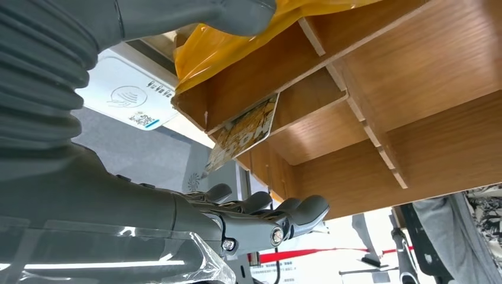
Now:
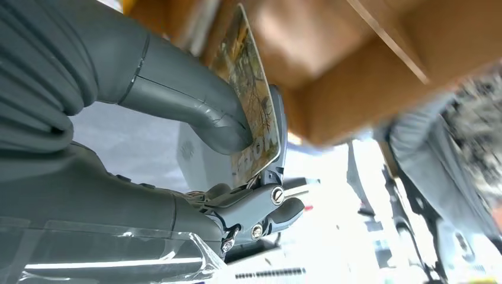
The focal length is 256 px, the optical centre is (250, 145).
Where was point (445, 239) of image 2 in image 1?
out of view
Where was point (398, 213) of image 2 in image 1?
[405, 266]
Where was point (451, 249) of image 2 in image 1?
out of view
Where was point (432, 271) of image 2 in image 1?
out of view
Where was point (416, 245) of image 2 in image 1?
out of view
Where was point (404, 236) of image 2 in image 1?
out of view
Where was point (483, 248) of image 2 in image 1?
out of view
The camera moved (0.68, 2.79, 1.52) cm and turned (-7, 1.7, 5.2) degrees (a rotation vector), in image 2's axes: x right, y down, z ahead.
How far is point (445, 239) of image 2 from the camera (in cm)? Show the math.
In image 1: out of view, so can't triangulate
Depth ≈ 151.6 cm
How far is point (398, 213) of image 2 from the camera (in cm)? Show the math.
In image 1: (405, 266)
Lens distortion: small
Without the rotation = (405, 266) rotated by (7, -1.7, -5.2) degrees = (397, 215)
Parallax in y = 215 − 213 = 2 px, too small to triangulate
Depth ≈ 182.5 cm
